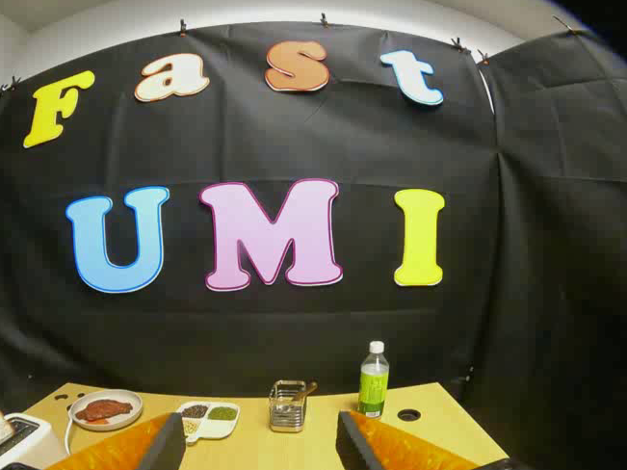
viewer distance to the green-labelled bottle at (374,379) - 0.587 m
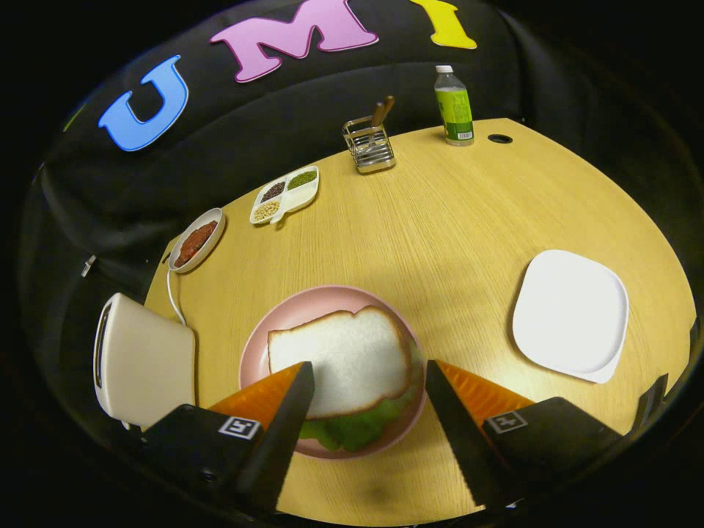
viewer distance to the green-labelled bottle at (454,106) - 0.325 m
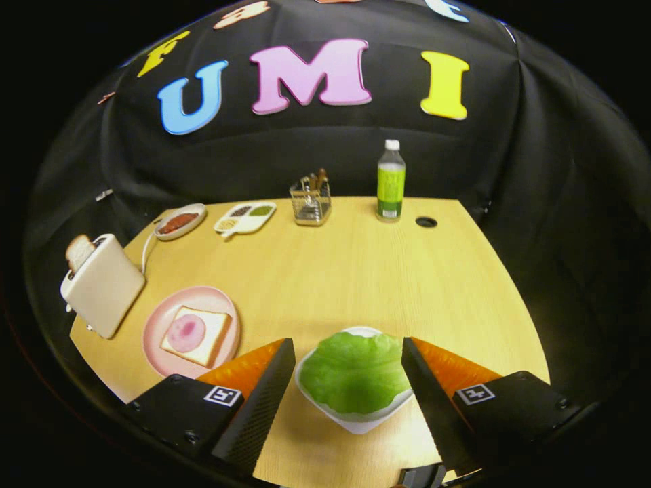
viewer distance to point (472,377) - 0.069 m
